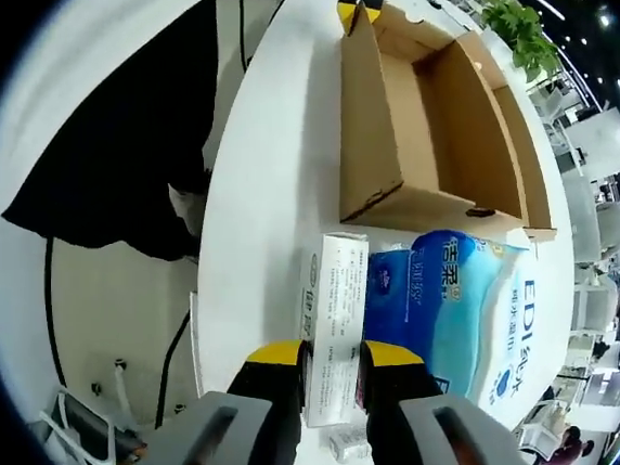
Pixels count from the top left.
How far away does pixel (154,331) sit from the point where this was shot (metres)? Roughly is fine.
About 0.76m.
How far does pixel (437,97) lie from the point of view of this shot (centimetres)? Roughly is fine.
About 25cm.
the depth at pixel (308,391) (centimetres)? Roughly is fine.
About 10cm.
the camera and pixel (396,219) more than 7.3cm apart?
Yes.
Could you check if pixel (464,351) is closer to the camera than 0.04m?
No.
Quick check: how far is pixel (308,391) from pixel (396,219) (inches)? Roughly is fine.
About 5in.
